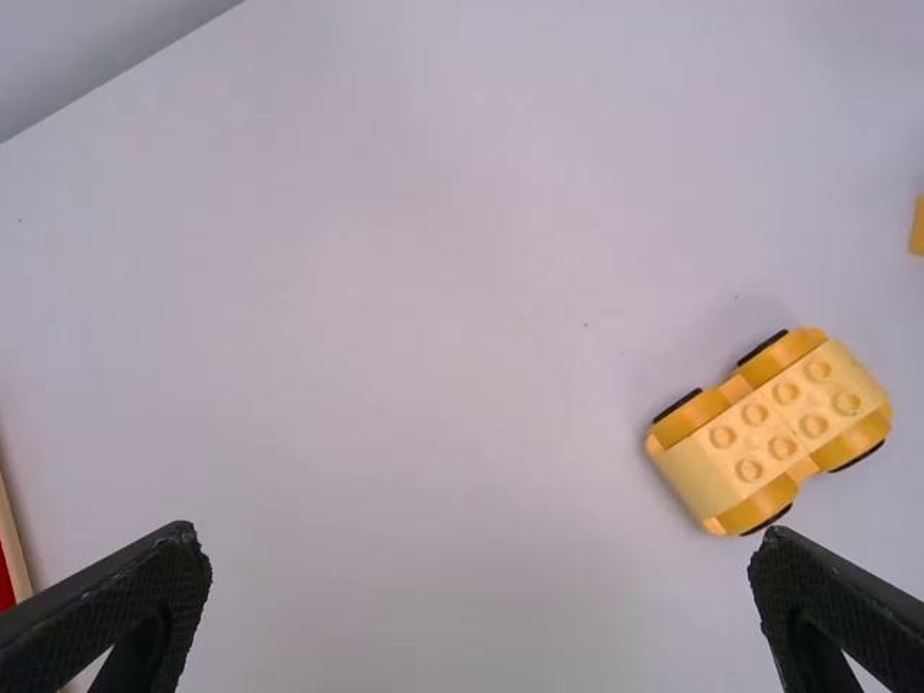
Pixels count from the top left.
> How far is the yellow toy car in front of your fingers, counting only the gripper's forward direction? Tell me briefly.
Something like 12.1 cm.
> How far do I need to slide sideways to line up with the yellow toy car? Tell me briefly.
For the yellow toy car: 13.0 cm right.
